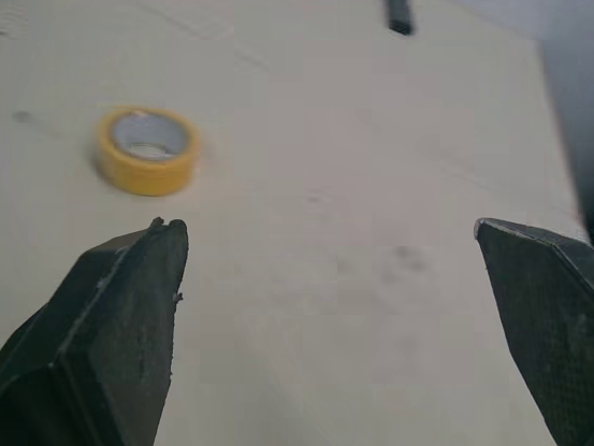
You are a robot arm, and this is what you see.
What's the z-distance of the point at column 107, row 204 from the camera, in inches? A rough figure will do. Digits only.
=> 8
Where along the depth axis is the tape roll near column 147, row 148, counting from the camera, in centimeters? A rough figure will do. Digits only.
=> 22
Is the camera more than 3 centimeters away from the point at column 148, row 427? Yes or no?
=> yes
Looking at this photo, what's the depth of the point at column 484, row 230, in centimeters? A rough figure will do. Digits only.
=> 9
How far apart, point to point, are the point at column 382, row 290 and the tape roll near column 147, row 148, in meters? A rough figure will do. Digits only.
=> 0.14
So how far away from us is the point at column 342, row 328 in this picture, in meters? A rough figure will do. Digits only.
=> 0.20
